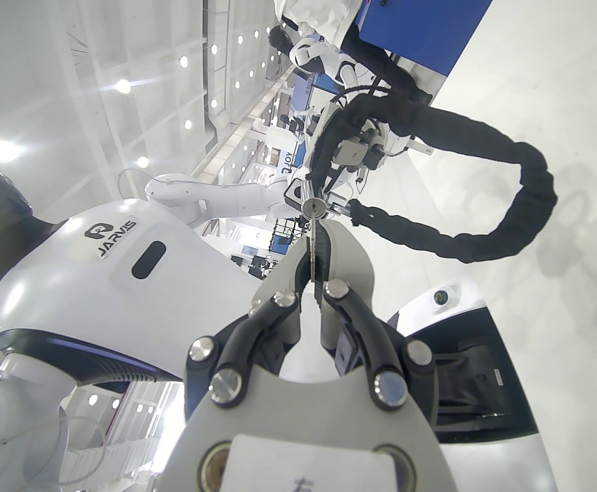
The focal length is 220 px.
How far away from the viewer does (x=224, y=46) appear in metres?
4.752

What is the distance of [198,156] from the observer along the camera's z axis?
5.311 metres

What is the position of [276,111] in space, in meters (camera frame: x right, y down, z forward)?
(-0.863, -3.513, 6.189)

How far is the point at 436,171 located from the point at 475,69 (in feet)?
0.793

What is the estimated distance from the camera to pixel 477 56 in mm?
488

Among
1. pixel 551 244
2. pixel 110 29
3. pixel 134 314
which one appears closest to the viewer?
pixel 551 244

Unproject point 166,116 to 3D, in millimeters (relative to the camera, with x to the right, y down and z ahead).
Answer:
(-2690, -2274, 4035)

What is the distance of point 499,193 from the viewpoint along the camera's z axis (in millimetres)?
344

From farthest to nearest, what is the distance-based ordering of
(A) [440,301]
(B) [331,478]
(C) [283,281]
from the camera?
1. (A) [440,301]
2. (C) [283,281]
3. (B) [331,478]

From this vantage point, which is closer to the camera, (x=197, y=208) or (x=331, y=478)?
(x=331, y=478)

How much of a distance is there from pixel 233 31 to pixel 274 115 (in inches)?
80.88

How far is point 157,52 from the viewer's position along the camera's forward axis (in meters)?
3.372

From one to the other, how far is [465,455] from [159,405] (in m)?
5.788

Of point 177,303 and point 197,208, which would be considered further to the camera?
point 197,208

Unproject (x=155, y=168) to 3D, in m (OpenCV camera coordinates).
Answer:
(-2.997, -1.330, 4.204)

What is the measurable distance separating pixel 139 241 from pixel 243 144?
6.543m

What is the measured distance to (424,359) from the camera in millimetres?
69

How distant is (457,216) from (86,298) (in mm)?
598

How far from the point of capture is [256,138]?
6.242 meters

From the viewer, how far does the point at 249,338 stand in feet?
0.240

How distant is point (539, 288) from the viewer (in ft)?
0.836

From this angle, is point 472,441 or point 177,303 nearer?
point 177,303

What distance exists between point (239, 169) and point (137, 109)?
2982 mm
